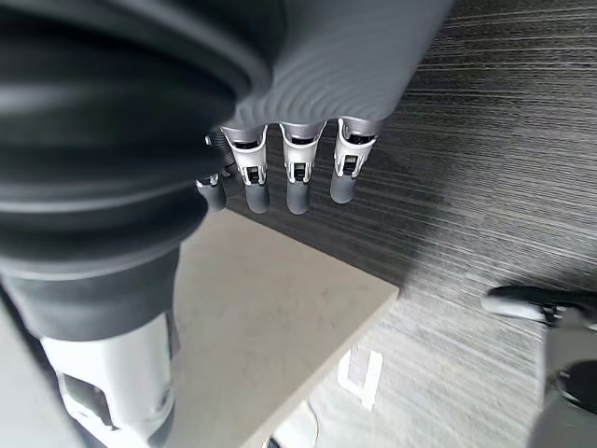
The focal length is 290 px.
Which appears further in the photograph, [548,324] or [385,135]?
[385,135]

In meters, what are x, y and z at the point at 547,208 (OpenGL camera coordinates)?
(0.461, 0.055, -0.516)

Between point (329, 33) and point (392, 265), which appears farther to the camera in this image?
point (392, 265)

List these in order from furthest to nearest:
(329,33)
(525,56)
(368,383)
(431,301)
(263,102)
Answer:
(368,383)
(431,301)
(525,56)
(263,102)
(329,33)

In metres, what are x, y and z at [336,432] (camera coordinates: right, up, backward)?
(0.243, -0.898, -1.383)

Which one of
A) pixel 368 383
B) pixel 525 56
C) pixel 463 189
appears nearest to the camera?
pixel 525 56

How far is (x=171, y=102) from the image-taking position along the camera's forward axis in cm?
5.0

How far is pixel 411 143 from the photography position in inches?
25.23

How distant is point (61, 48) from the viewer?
35mm

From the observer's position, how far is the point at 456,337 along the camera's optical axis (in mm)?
744

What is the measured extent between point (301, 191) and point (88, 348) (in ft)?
0.519

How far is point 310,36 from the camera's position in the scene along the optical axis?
0.213 feet

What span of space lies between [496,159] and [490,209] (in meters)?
0.099

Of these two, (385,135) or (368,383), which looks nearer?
(385,135)

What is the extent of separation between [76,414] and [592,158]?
0.671m

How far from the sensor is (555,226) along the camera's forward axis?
51.7 cm

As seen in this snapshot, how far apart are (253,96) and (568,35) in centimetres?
59.5

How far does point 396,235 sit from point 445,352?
338 mm

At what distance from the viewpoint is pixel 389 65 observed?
90 mm

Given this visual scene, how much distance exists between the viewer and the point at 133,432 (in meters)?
0.079

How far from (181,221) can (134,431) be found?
5.9 cm

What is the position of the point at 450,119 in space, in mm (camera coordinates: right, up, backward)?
(320, 233, -571)

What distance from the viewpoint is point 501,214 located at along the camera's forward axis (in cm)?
57.2
